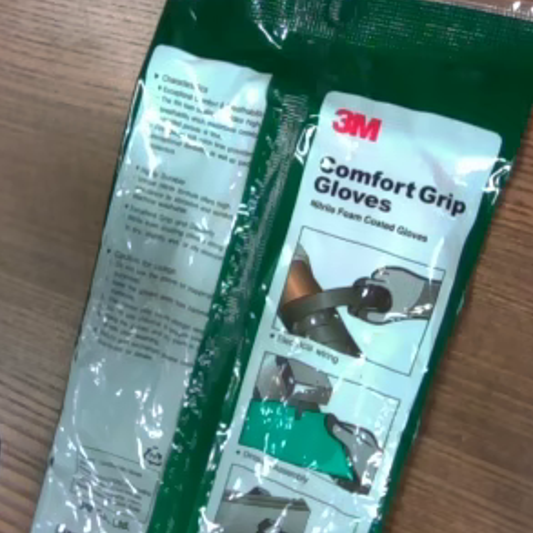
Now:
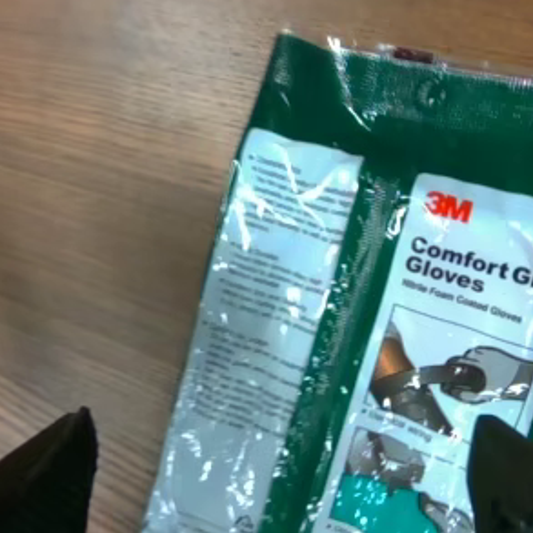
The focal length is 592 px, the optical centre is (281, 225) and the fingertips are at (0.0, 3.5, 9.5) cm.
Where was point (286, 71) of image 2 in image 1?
out of view
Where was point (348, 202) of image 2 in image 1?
[256, 122]
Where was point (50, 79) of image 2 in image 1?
out of view
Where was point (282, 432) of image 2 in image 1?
[191, 360]
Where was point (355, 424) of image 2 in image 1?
[263, 349]
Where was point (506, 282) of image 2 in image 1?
[413, 202]
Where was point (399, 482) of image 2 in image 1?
[307, 405]
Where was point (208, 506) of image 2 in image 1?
[116, 439]
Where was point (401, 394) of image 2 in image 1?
[309, 317]
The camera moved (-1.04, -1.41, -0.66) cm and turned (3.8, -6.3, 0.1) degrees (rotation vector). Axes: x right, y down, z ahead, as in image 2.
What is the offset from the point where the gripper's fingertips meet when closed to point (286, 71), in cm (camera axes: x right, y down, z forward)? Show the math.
Same point in image 1: out of view, so can't triangulate
Estimated depth ≈ 23.9 cm
Right of the camera = (x - centre x) * depth / focal length = (286 - 281) * 23.9 / 592 = 0.2 cm
Down from the camera = (y - centre y) * depth / focal length = (71 - 225) * 23.9 / 592 = -6.2 cm
Offset = (right, down, depth) - fingertips = (0.2, -6.2, 23.9) - (0.0, 3.5, 9.5) = (0.2, -9.7, 14.4) cm
Would closing now pinch that exact spot? no
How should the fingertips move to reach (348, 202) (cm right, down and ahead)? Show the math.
Same point in image 1: (256, 122)
Lens distortion: small
Corrected for the turn = (256, 122) rotated by (-3.8, 6.3, -0.1) degrees = (321, 162)
Disparity in y = 162 - 202 = -40 px
Pixels from centre = 162 - 225 = -63 px
Depth = (focal length * move down - pixels from centre * move ahead) / disparity = (592 * (-1.41) - (-63) * (-0.66)) / (-40) = (-834.72 - 41.58) / (-40) = -876.3 / (-40) = 21.9 cm
Right of the camera = (x - centre x) * depth / focal length = (348 - 281) * 21.9 / 592 = 2.5 cm
Down from the camera = (y - centre y) * depth / focal length = (202 - 225) * 21.9 / 592 = -0.9 cm
Offset = (right, down, depth) - fingertips = (2.5, -0.9, 21.9) - (0.0, 3.5, 9.5) = (2.5, -4.4, 12.4) cm
Would closing now pinch that exact spot? no
